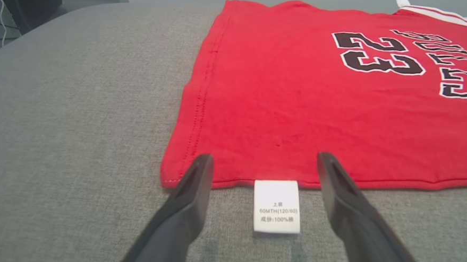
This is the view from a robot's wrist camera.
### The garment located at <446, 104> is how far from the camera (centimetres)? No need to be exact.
22 cm.

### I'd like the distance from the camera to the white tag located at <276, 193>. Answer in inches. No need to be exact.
6 in.

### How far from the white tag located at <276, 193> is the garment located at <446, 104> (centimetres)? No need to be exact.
17 cm.

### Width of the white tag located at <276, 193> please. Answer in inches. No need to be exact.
1 in.

